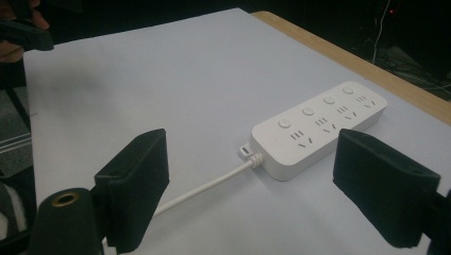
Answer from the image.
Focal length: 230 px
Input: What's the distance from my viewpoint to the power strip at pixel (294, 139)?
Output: roughly 27 centimeters
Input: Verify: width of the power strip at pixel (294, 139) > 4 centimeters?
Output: yes
